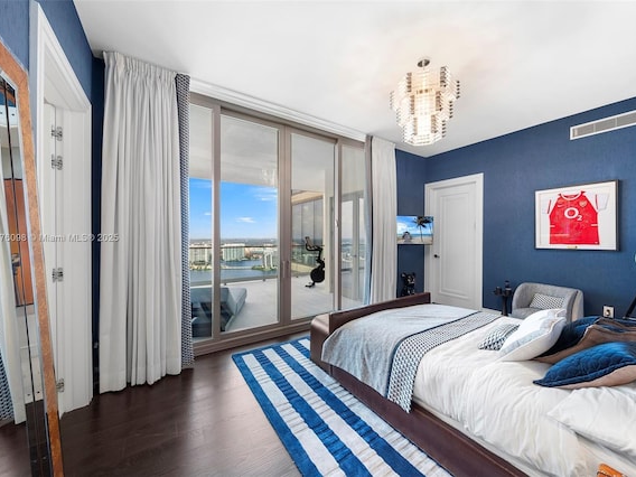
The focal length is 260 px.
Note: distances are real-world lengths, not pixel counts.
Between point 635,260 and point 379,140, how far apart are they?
337 centimetres

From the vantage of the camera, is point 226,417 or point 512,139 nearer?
point 226,417

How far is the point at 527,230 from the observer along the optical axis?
3571mm

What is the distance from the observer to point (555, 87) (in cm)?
253

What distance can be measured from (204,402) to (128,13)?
2.86 meters

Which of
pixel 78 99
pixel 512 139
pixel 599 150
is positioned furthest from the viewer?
pixel 512 139

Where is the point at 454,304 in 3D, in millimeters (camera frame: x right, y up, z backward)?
(2424, -1152, -4505)

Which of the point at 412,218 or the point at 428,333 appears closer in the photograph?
the point at 428,333

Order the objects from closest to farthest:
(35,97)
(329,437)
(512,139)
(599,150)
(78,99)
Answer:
(35,97)
(329,437)
(78,99)
(599,150)
(512,139)

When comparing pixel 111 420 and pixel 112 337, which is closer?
pixel 111 420

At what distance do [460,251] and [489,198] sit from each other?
3.27 feet

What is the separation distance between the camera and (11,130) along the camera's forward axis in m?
1.01

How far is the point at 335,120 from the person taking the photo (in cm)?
354

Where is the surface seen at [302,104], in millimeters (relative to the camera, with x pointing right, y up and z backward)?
(-161, 1585, -3129)

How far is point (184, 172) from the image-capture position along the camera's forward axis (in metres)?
2.60

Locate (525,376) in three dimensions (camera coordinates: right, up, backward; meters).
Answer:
(1.03, -0.68, -1.24)

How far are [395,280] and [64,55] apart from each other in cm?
419

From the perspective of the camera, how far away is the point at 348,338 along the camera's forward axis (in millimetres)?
2067

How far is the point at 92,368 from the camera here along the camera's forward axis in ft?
7.13

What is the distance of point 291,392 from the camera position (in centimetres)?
214

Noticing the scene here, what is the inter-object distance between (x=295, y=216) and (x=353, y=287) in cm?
154

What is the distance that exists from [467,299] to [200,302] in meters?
4.06

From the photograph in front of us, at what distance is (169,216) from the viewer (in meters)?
2.49
